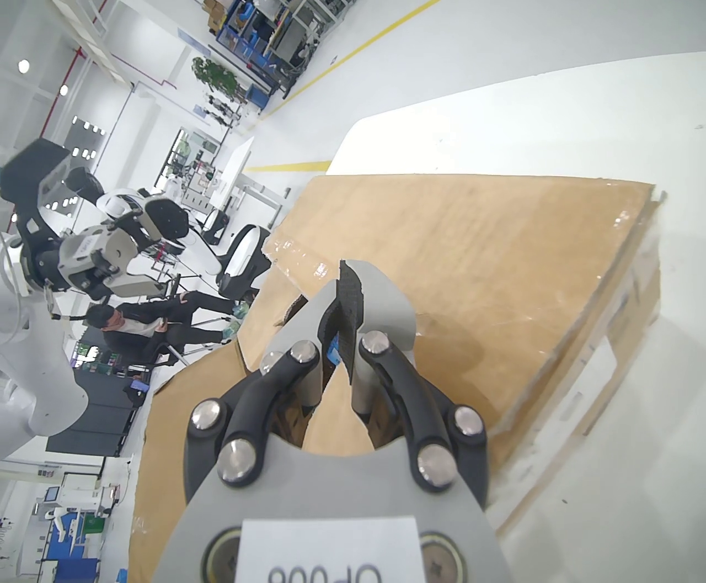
i need the depth for the surface at (79, 475)
Report lengths in cm. Round it. Leave out the unit. -> 422
Quick one: depth of the surface at (378, 108)? Report lengths in cm. Round it. Leave out the unit. -> 189
Quick one: the surface at (288, 51) nearer the lens than the surface at (386, 362)? True or false? -> false
which one is more distant the surface at (168, 125) or the surface at (204, 333) -> surface at (168, 125)
